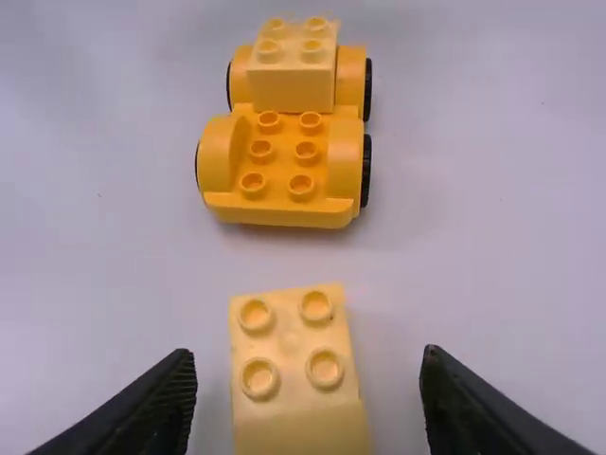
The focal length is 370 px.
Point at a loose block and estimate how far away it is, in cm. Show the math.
Position in the image: (294, 340)
Endpoints: (232, 376), (355, 369)
Size in the image = √((355 - 232)² + (376 - 369)²) = 123 px
Actual size ≈ 3.1 cm
Depth = focal length × actual size / size in the image = 370 × 3.1 / 123 = 9.3 cm
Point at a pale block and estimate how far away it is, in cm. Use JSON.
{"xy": [292, 80], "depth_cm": 13.6}
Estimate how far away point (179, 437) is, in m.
0.084
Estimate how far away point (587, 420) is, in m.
0.101
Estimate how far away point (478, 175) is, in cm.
15.2
